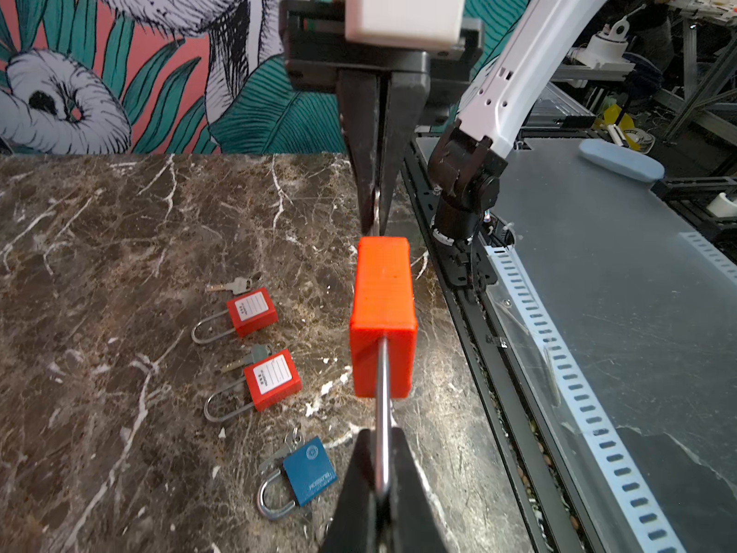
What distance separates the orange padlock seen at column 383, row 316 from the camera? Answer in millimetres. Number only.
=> 91
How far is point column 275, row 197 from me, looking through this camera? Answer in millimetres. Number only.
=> 511
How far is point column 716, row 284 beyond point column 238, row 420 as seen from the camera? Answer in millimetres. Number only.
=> 143
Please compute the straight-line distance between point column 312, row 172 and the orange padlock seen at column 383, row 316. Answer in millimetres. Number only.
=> 518
